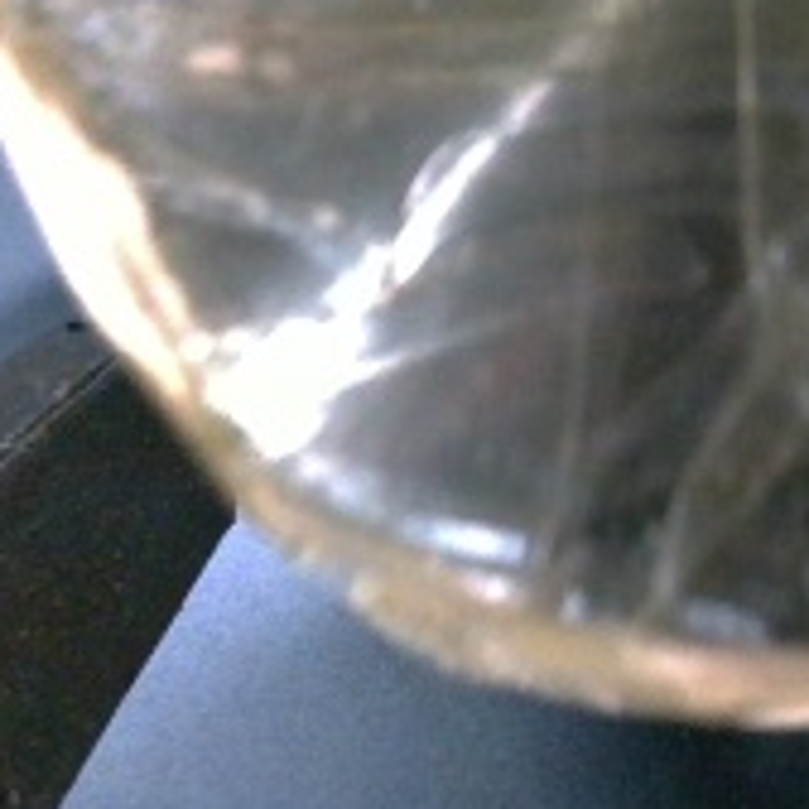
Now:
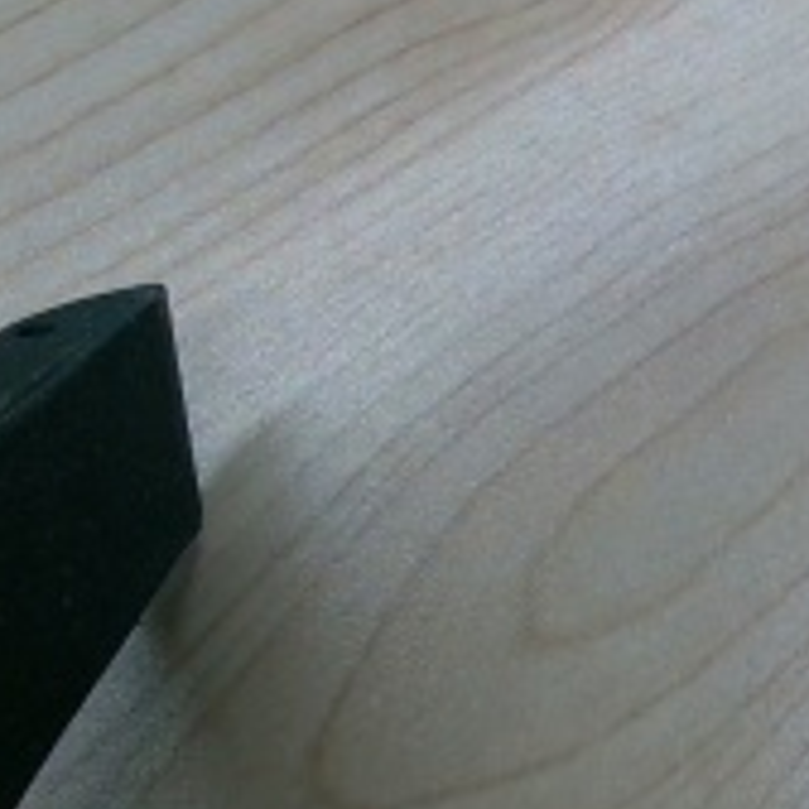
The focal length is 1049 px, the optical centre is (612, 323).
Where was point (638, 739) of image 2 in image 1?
out of view
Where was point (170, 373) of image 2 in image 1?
on the gripper
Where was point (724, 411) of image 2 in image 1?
out of view
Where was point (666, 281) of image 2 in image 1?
out of view
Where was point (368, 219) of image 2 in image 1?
out of view
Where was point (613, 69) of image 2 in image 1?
out of view
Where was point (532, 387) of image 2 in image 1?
out of view
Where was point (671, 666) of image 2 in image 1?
out of view
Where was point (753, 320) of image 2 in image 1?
out of view
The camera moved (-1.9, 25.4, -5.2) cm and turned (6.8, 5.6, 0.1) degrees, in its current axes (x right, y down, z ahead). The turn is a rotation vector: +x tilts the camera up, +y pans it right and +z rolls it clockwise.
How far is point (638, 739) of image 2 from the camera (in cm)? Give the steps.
Same point in image 1: out of view, so can't triangulate
Estimated depth ≈ 8.8 cm
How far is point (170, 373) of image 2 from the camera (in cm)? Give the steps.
Same point in image 1: it moves with the camera, so can't triangulate
Estimated depth ≈ 8.1 cm
